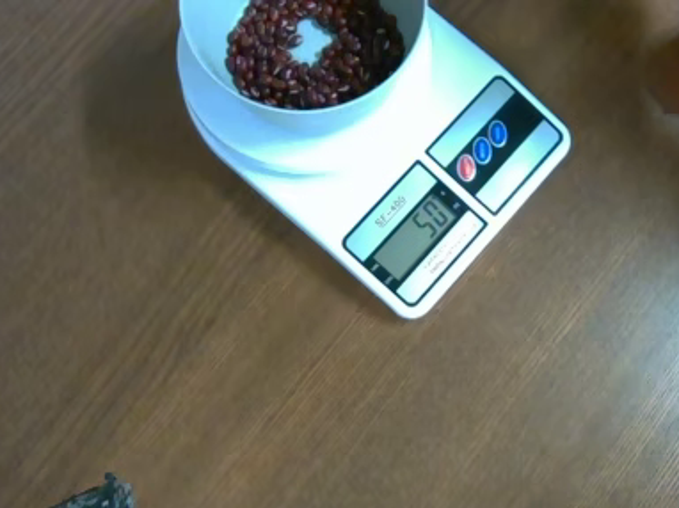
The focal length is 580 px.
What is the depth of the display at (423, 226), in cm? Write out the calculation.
True size ~ 5.2 cm
Edge pixels: (385, 269), (445, 204)
Size in pixels = sqrt((445 - 385)**2 + (269 - 204)**2) = 88 px
Distance from the camera = focal length * true size / size in pixels = 580 * 5.2 / 88 = 34.3 cm
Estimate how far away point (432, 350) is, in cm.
34.0
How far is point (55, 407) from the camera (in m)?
0.33
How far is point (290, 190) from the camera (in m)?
0.33
